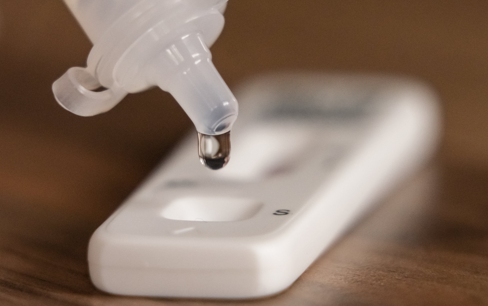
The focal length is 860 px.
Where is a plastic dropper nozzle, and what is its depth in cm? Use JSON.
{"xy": [195, 85], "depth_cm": 8.9}
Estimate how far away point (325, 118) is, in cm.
12.5
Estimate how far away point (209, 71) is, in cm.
9.0
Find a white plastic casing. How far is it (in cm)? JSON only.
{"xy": [266, 189], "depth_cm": 10.1}
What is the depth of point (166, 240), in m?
0.086
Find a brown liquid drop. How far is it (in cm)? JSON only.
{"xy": [214, 150], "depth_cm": 9.2}
